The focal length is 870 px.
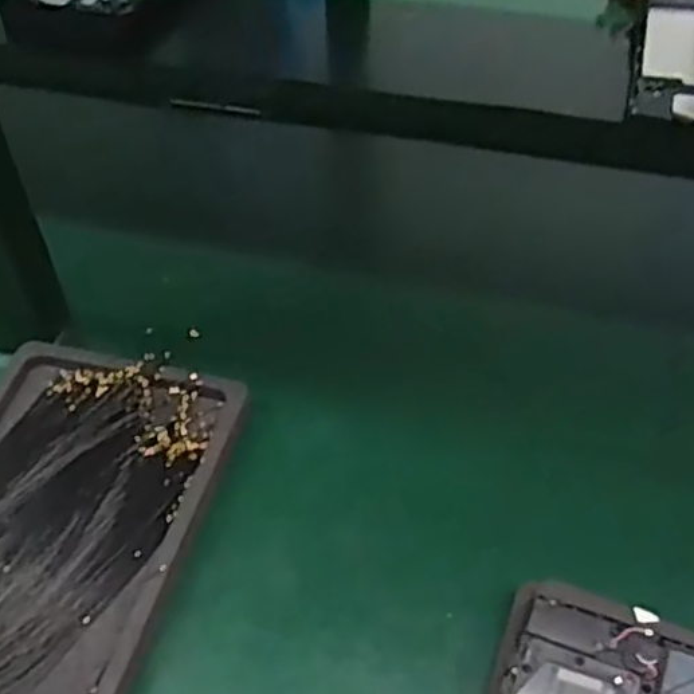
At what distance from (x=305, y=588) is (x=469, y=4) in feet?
2.728

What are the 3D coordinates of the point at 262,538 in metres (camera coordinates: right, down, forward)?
(-0.048, 0.109, 0.478)

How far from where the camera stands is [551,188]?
702mm

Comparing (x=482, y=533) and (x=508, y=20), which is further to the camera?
(x=508, y=20)

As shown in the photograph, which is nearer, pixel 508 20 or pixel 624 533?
pixel 624 533

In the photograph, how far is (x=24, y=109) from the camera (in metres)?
0.823

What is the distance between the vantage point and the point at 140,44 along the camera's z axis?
0.919 meters

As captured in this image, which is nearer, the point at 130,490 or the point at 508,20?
the point at 130,490

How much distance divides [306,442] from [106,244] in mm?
218

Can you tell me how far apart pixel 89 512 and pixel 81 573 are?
0.133 feet

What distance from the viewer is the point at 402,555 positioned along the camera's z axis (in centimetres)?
48.4

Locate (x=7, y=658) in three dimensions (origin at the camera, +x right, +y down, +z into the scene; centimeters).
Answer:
(-17.3, 15.8, 41.6)

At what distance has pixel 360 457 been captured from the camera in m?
0.531

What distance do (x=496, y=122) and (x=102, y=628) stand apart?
544 millimetres

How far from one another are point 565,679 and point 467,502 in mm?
140

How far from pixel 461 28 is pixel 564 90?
0.146 m

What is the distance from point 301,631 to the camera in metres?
0.440

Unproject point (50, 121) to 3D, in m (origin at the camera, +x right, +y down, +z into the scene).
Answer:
(-0.276, -0.203, 0.837)

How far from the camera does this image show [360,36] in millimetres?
1145

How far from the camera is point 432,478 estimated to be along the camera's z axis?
0.527 metres

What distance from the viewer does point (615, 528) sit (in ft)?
1.605
